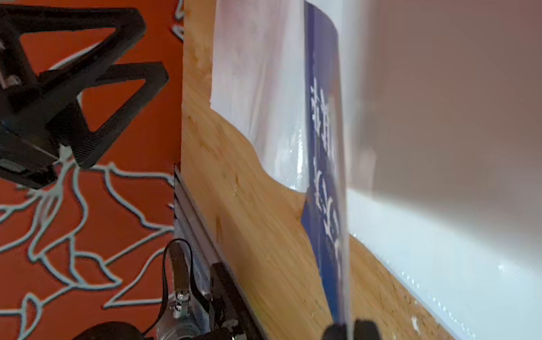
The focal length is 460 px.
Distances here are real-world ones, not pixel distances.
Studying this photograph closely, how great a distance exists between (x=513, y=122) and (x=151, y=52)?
1.805 feet

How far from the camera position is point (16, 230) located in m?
0.65

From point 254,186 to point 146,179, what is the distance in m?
0.33

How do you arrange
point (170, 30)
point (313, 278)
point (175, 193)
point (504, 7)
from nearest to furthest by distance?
point (504, 7) < point (313, 278) < point (170, 30) < point (175, 193)

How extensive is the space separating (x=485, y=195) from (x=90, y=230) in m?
0.61

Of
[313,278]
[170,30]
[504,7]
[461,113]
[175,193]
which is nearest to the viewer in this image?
[504,7]

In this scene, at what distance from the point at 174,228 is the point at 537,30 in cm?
64.4

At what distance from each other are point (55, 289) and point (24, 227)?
3.72 inches

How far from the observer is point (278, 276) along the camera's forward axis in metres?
0.36

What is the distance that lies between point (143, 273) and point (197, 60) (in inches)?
13.24

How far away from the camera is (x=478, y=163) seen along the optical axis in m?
0.16

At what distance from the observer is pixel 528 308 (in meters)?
0.15

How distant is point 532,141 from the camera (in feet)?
0.45

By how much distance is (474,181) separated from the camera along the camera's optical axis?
163mm

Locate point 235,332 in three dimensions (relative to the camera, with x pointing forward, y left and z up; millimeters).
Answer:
(426, 24, -123)

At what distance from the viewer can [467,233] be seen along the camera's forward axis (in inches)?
6.71

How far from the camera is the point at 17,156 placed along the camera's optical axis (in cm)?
27.4

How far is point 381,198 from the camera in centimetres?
22.0

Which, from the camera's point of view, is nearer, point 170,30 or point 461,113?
point 461,113

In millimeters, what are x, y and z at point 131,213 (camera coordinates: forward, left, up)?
(695, 183, -48)

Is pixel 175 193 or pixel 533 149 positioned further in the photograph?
pixel 175 193

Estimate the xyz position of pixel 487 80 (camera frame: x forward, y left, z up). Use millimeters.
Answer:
(148, -76, 29)
